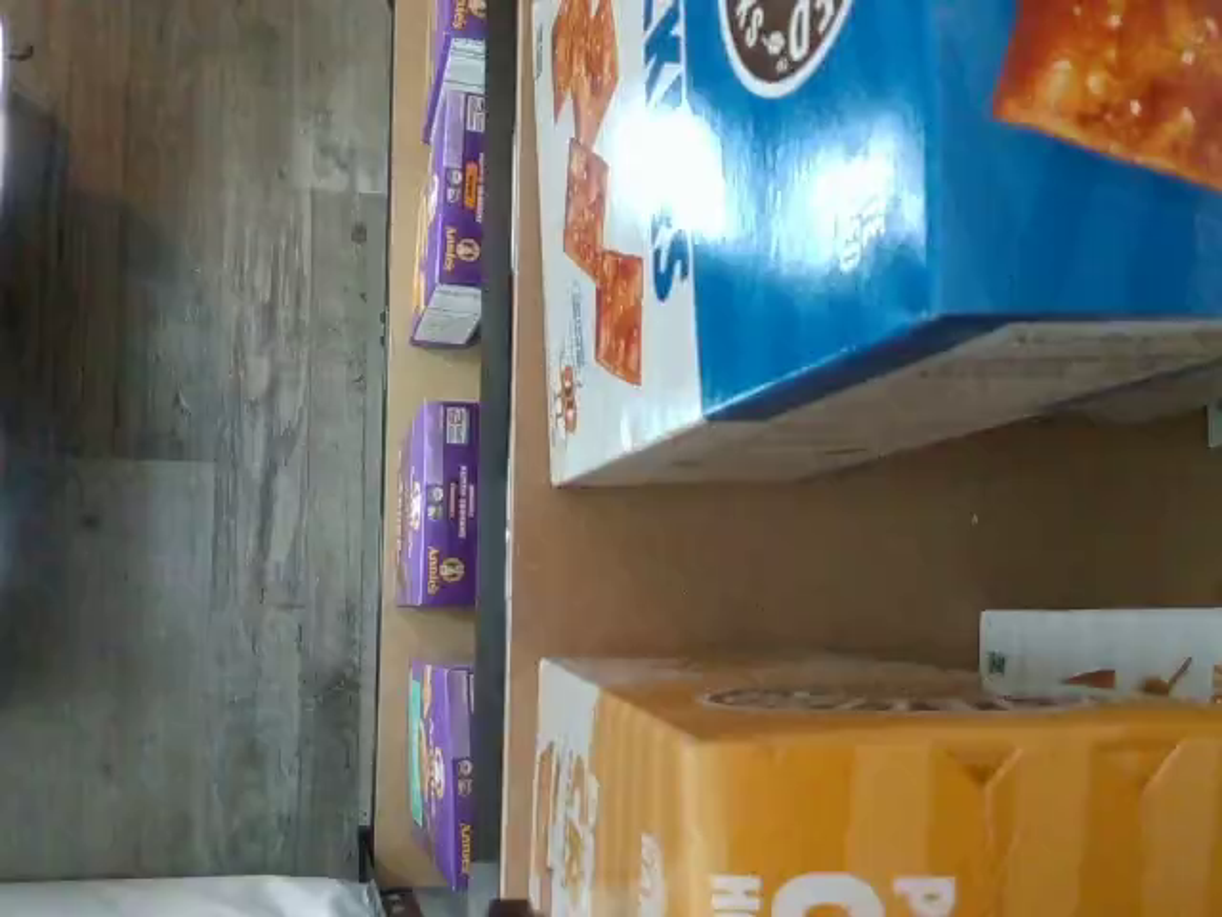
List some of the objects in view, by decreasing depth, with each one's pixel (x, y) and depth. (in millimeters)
purple box: [449, 306]; 847 mm
purple box: [455, 58]; 840 mm
purple box: [442, 805]; 775 mm
purple box: [438, 476]; 769 mm
white box: [1108, 652]; 295 mm
blue cracker box: [781, 239]; 167 mm

